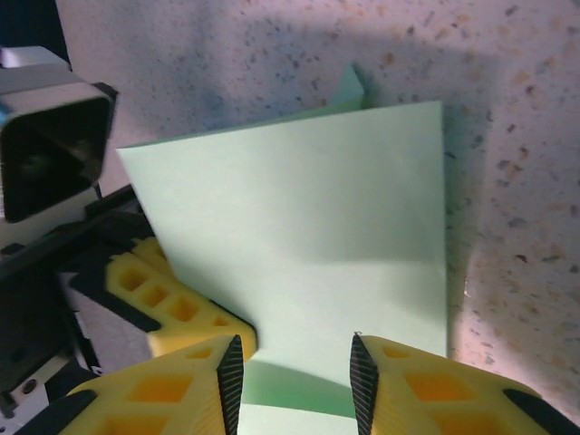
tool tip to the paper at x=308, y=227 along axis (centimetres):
3
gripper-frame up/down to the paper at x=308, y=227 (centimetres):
2 up
